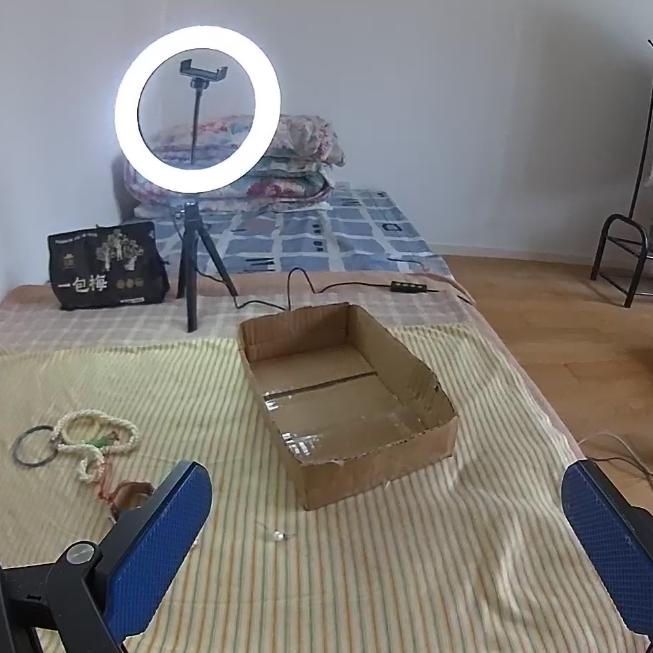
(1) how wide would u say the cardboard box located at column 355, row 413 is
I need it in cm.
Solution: Around 18.2cm.
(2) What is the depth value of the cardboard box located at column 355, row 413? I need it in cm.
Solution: Around 46.4cm.
